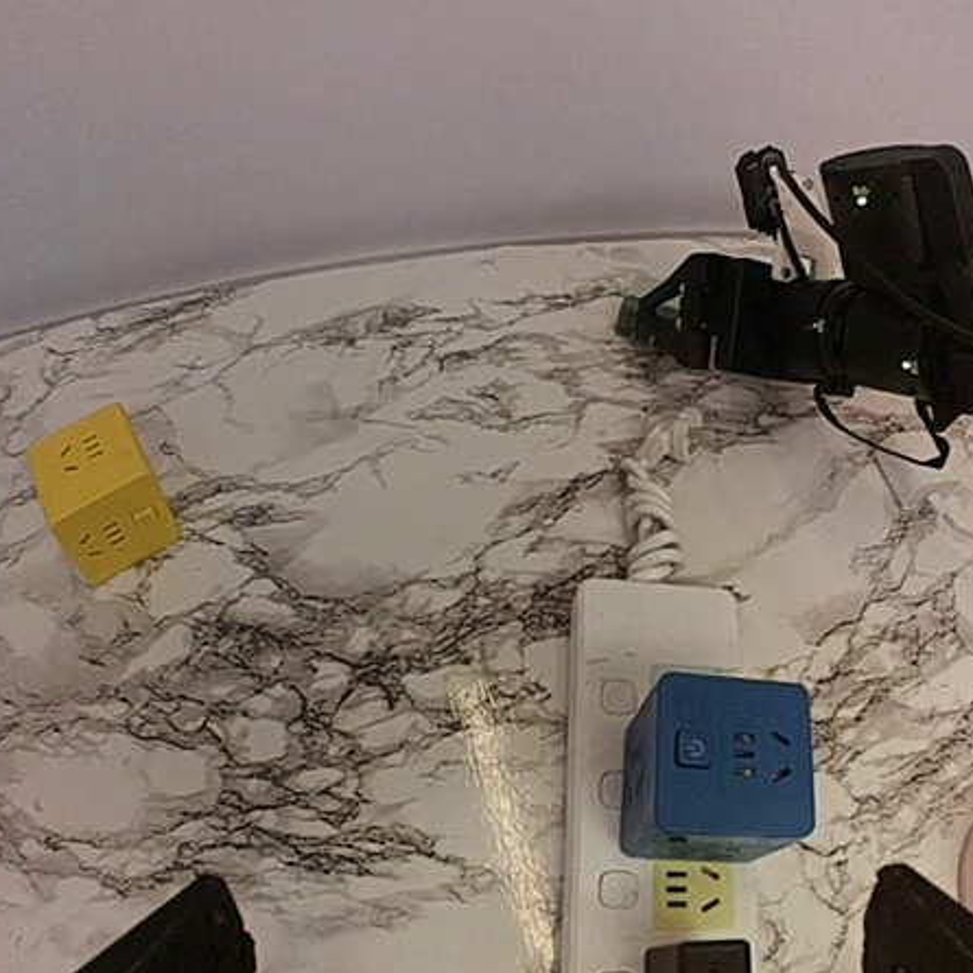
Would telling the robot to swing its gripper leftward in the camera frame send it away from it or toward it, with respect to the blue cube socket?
away from it
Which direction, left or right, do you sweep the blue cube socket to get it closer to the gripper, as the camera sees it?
left
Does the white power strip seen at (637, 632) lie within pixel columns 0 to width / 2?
no
